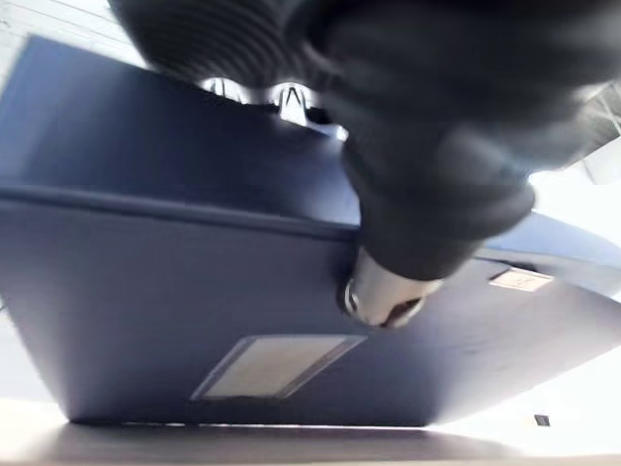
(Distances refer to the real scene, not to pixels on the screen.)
the spot at pixel (152, 416) distance from the spot at pixel (29, 296): 10.8 cm
pale rectangular label pixel: (278, 364)
